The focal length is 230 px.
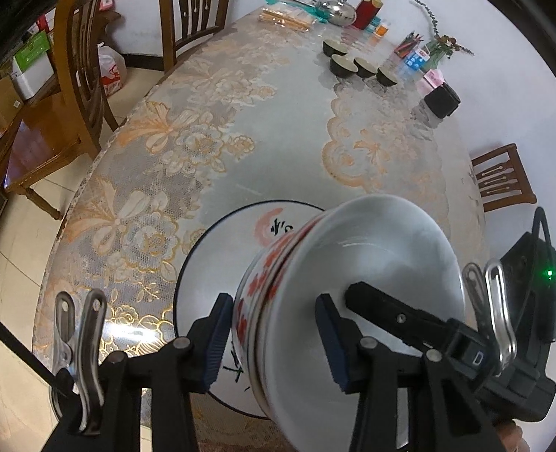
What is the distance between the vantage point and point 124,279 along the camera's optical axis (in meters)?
0.169

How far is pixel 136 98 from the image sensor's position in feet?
3.400

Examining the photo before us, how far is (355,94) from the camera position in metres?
0.377

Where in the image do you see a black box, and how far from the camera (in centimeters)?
[442, 99], 48.2 centimeters

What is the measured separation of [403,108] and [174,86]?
19.53 inches

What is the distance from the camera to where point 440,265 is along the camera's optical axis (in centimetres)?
12.3

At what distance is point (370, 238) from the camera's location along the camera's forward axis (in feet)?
0.443

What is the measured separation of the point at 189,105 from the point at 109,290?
0.771 ft

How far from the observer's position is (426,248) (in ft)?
0.408

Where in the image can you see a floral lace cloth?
[215, 143]

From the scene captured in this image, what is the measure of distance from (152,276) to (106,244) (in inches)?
2.31

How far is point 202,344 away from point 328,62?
1.750 ft

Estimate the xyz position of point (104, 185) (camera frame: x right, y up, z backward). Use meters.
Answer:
(-0.182, 0.046, -0.186)

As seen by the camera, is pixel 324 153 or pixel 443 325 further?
pixel 324 153

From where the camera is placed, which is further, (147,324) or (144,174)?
(144,174)

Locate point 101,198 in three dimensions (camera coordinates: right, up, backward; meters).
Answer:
(-0.182, 0.032, -0.181)

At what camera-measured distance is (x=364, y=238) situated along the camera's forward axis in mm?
134

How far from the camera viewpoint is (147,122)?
22.3 centimetres
